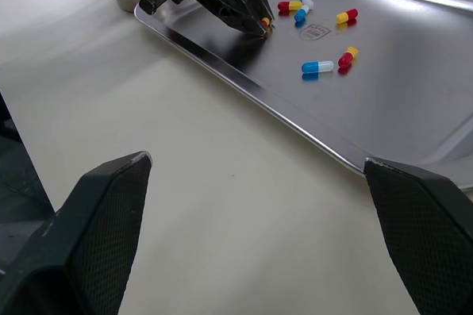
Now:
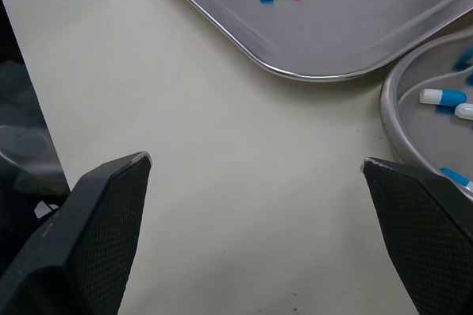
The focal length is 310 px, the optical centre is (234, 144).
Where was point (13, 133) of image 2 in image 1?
[4, 233]
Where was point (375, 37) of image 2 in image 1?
[452, 118]
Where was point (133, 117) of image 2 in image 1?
[187, 236]
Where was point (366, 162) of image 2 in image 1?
on the gripper
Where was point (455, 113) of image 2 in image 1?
out of view
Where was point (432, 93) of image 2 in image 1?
out of view
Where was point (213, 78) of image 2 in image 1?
[276, 178]
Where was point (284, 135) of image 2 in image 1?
hidden
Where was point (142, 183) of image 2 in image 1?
on the gripper
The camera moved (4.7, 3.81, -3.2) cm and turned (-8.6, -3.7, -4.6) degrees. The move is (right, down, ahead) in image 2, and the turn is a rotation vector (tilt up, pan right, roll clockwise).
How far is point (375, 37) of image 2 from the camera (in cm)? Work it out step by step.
In image 1: (452, 118)
Lens distortion: small
With the camera's turn undone = (452, 118) rotated by (8.6, 3.7, 4.6) degrees = (492, 88)
Disparity in x = 492 - 375 = 117 px
Pixels from centre = 492 - 234 = 258 px
Depth = (focal length * move right - pixels from centre * move ahead) / disparity = (310 * 4.7 - 258 * (-3.2)) / 117 = (1457 - (-825.6)) / 117 = 2282.6 / 117 = 19.5 cm
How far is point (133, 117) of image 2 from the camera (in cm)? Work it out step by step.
In image 1: (187, 236)
Lens distortion: small
With the camera's turn undone = (187, 236) rotated by (8.6, 3.7, 4.6) degrees = (203, 184)
Disparity in x = 203 - 133 = 70 px
Pixels from centre = 203 - 234 = -31 px
Depth = (focal length * move right - pixels from centre * move ahead) / disparity = (310 * 4.7 - (-31) * (-3.2)) / 70 = (1457 - 99.2) / 70 = 1357.8 / 70 = 19.4 cm
